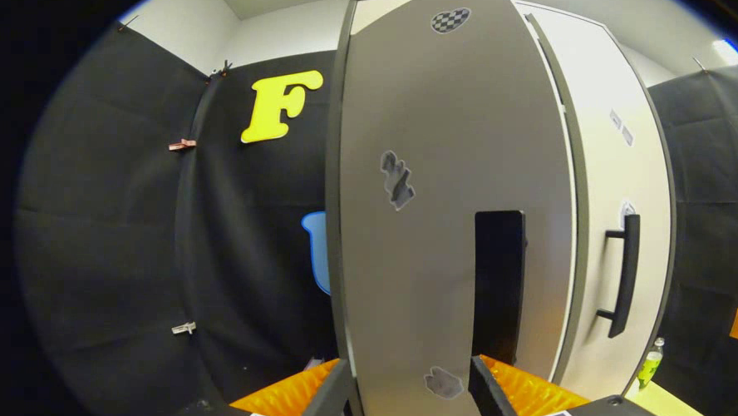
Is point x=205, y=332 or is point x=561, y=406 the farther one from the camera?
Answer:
point x=205, y=332
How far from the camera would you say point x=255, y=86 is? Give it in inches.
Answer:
36.0
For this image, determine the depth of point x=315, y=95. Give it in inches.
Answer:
35.3
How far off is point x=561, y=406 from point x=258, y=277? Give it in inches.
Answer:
36.2
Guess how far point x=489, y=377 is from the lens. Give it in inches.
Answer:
3.8
